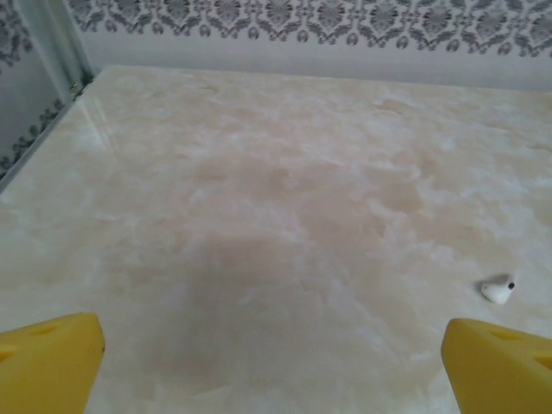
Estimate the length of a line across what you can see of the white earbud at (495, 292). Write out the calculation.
True size ≈ 1.9 cm
Endpoints: (485, 295), (514, 287)
Size in pixels = √((514 - 485)² + (295 - 287)²) = 30 px
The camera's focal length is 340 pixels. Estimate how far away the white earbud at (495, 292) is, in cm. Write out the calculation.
Depth = focal length · true size / size in pixels = 340 · 1.9 / 30 = 21.5 cm
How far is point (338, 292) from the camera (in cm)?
23.9
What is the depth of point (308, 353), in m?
0.212
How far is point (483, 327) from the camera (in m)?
0.081
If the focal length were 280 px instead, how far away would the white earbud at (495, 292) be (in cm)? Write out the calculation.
Depth = focal length · true size / size in pixels = 280 · 1.9 / 30 = 17.7 cm
